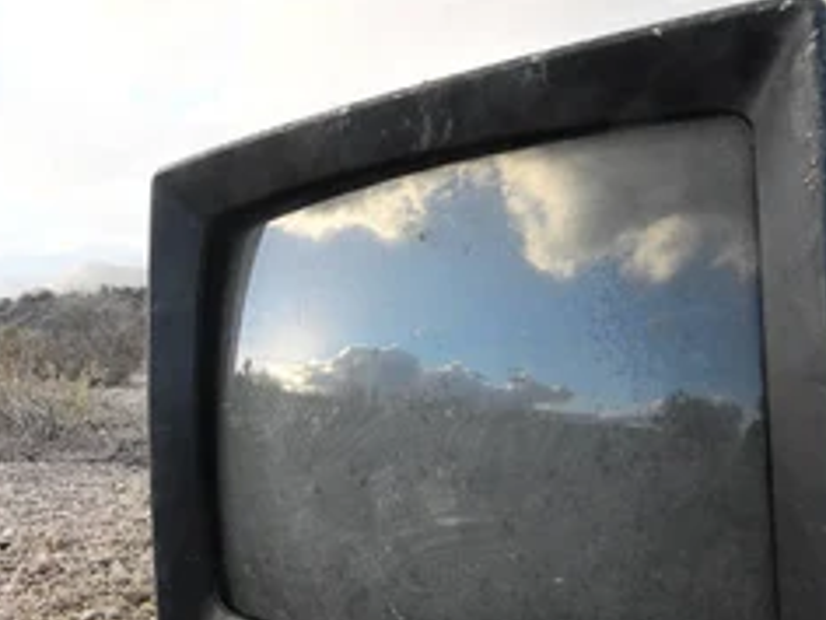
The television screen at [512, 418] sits 543 millimeters from the camera.
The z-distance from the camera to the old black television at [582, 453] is 523 millimeters.
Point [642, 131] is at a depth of 505 millimeters.
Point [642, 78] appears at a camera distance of 486 millimeters.
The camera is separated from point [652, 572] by 507 millimeters.
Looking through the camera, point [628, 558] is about 514 millimeters away.
